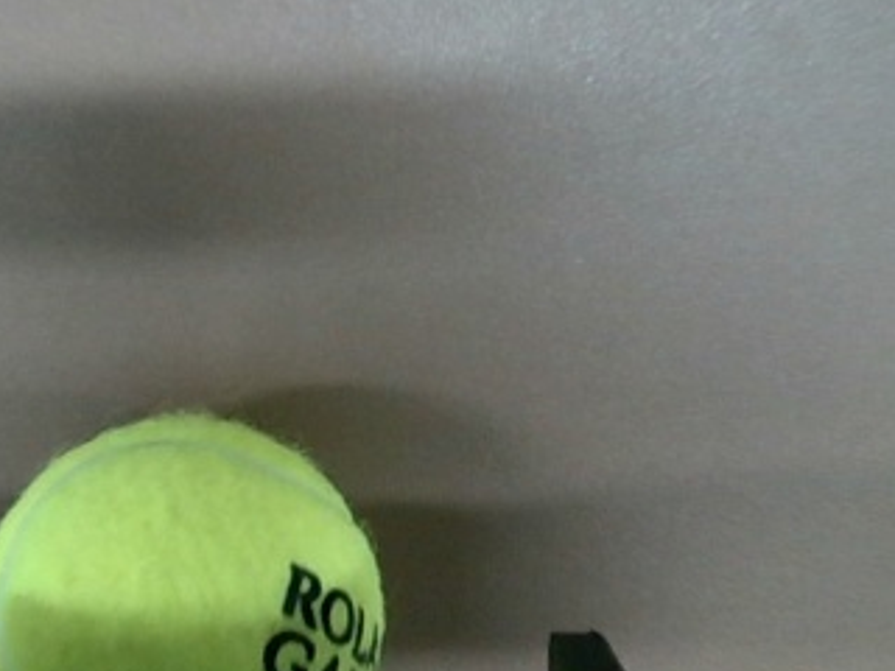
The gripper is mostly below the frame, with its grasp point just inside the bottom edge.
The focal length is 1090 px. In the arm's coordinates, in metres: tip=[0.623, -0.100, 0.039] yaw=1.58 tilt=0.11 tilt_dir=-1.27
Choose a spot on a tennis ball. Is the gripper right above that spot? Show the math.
Tennis ball: pixel (174, 613)
Going straight down, the gripper lands at: (231, 661)
Gap right in the picture: about -0.007 m
Gap up in the picture: about 0.010 m
Picture right, in the arm's axes = (cos(yaw), sin(yaw)) = (cos(1.58), sin(1.58)) = (-0.009, 1.000)
Picture up, in the arm's axes = (-sin(yaw), cos(yaw)) = (-1.000, -0.009)
Move = gap right * picture right + gap up * picture up = -0.007 * (-0.009, 1.000) + 0.010 * (-1.000, -0.009) = (-0.010, -0.007) m
New position = tip + move = (0.623, -0.100) + (-0.010, -0.007) = (0.613, -0.107) m
Length of the move = sqrt((-0.010)^2 + (-0.007)^2) = 0.012 m
Lined up (within 0.02 m)? 0.012 < 0.02, so yes
